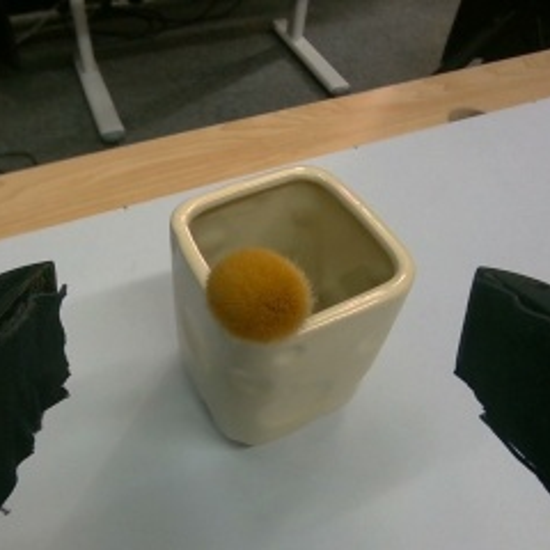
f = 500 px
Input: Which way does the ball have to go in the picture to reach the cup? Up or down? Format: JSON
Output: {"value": "down"}
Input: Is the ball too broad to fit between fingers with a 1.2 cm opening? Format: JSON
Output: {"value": true}
